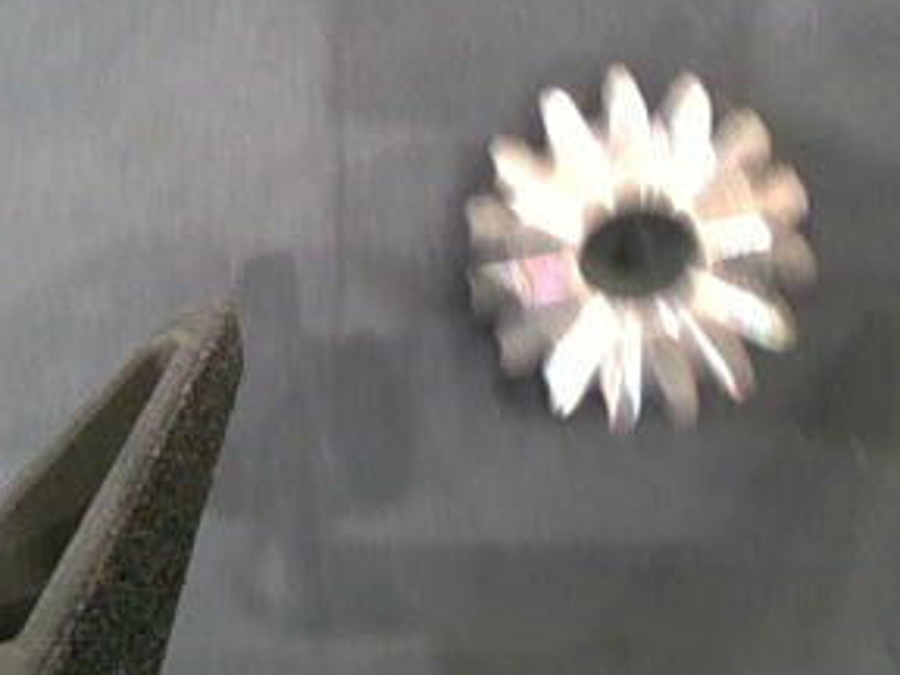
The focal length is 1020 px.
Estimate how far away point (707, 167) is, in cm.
12.0
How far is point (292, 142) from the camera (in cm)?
14.4
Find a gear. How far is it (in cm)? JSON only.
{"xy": [639, 251], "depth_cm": 12.6}
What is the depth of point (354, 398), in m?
0.161
